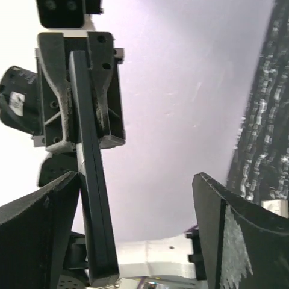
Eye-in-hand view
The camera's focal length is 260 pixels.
the long black bar at 89,150 camera distance: 5.4 in
the long black bar at 89,150 horizontal offset from tool tip: 0.9 in left
